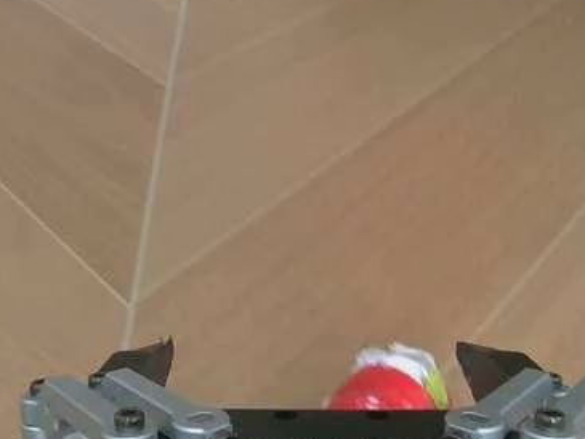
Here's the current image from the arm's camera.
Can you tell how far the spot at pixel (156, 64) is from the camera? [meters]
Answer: 0.483 meters
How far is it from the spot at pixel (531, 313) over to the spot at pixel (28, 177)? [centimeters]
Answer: 31.0 centimeters
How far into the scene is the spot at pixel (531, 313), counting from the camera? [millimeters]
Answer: 340 millimeters
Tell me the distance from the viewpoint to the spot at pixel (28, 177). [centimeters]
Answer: 39.2 centimeters
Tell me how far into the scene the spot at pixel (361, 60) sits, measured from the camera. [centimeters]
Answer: 50.0 centimeters
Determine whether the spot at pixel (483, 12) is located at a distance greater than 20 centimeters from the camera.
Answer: yes
